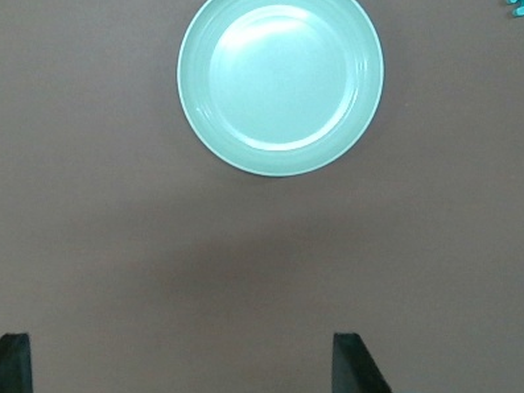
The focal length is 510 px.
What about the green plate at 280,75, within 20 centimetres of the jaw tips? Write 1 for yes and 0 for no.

0

